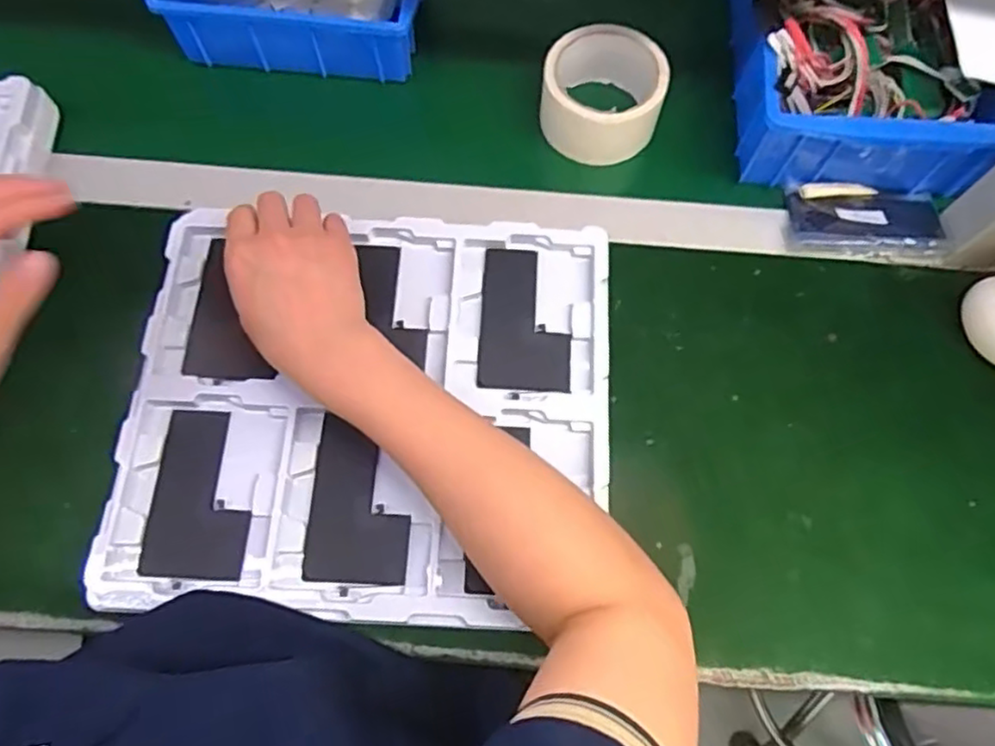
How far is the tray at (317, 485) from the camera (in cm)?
46.6
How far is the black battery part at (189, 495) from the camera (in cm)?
44.4
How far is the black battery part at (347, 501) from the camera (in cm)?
44.2
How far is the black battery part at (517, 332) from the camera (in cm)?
48.6
